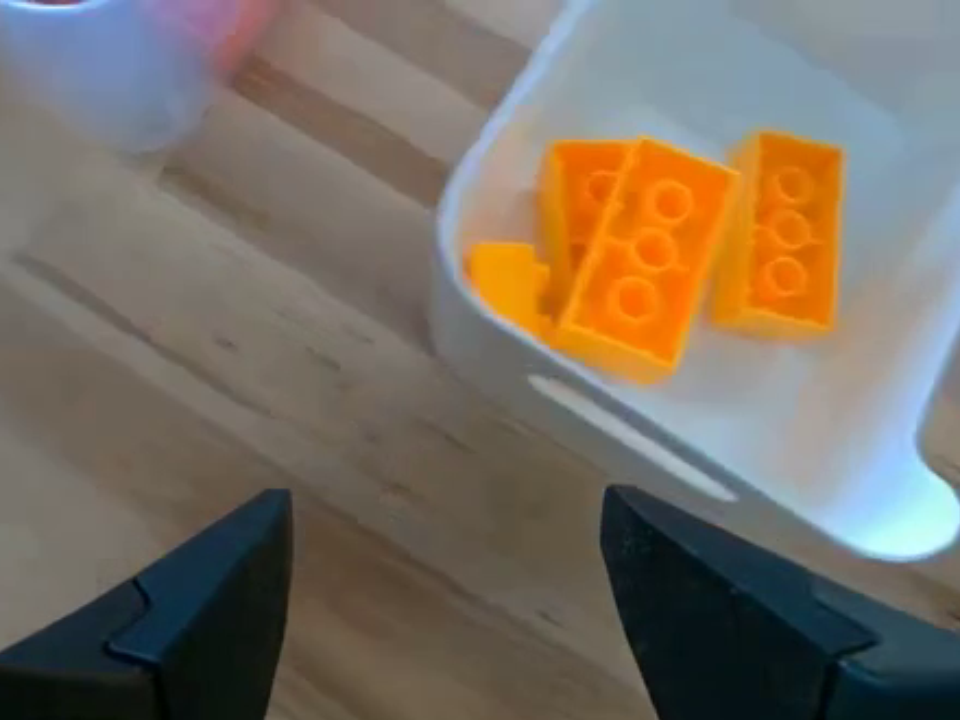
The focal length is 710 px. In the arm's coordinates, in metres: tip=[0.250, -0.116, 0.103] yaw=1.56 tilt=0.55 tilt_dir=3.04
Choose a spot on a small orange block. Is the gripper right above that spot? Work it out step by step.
Small orange block: pixel (780, 258)
Where the gripper would land: (397, 521)
Gap right in the image ~ 0.122 m
Gap up in the image ~ 0.085 m
Image right, in the arm's axes = (cos(yaw), sin(yaw)) = (cos(1.56), sin(1.56)) = (0.011, 1.000)
Image up, in the arm's axes = (-sin(yaw), cos(yaw)) = (-1.000, 0.011)
Move = gap right * image right + gap up * image up = 0.122 * (0.011, 1.000) + 0.085 * (-1.000, 0.011) = (-0.084, 0.123) m
New position = tip + move = (0.250, -0.116) + (-0.084, 0.123) = (0.166, 0.007) m
Distance to move = sqrt((-0.084)**2 + 0.123**2) = 0.149 m
Lined up (within 0.02 m)? 0.149 >= 0.02, so no
